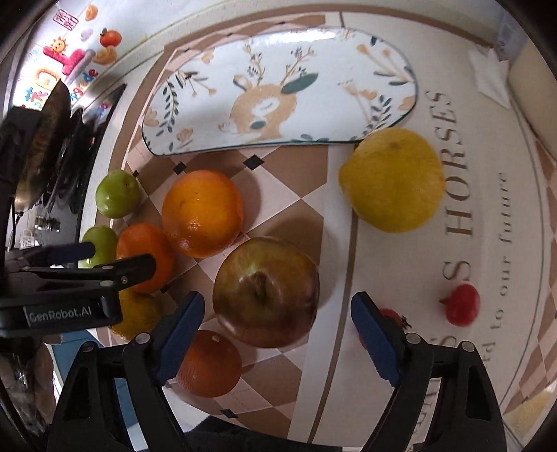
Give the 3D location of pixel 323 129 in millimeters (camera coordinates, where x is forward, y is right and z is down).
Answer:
(144, 34, -80)

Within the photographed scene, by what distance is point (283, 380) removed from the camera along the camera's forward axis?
14.7 cm

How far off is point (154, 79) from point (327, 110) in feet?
1.025

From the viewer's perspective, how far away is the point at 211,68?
0.627ft

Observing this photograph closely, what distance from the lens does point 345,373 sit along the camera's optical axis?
135 millimetres

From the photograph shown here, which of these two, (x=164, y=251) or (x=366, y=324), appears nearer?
(x=366, y=324)

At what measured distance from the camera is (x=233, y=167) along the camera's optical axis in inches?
6.98

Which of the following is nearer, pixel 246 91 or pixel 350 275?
pixel 350 275

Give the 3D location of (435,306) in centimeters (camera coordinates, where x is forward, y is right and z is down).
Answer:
(12.1, 11.7, 5.2)

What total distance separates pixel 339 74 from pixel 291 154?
9.6 cm

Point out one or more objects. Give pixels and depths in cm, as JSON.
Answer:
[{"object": "deer-patterned plate", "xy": [279, 94], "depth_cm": 16.5}, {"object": "darker orange", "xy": [211, 363], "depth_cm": 12.1}, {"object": "checked cloth", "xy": [289, 195], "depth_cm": 16.1}, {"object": "brownish-red apple", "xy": [266, 290], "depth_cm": 10.3}, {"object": "lemon", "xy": [392, 179], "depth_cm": 8.8}]

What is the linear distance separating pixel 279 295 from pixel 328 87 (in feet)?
0.566

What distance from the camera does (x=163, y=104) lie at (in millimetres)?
195

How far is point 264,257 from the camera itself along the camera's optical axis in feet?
0.350

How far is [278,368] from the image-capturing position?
149 mm

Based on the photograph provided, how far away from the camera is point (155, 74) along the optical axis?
0.815 feet

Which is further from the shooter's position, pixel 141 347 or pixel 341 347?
pixel 341 347

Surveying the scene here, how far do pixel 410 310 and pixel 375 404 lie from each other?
0.087m
